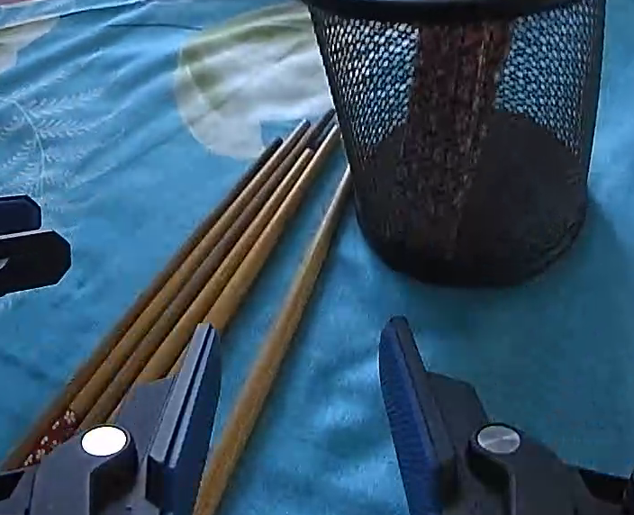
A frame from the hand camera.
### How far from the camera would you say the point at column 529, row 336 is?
I'd estimate 15.3 cm.

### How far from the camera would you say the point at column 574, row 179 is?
I'd estimate 14.7 cm.

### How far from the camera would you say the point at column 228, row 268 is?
I'd estimate 18.8 cm.

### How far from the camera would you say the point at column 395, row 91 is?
I'd estimate 12.2 cm.

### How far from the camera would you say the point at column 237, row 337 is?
I'd estimate 17.6 cm.

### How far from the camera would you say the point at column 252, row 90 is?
I'd estimate 25.7 cm.

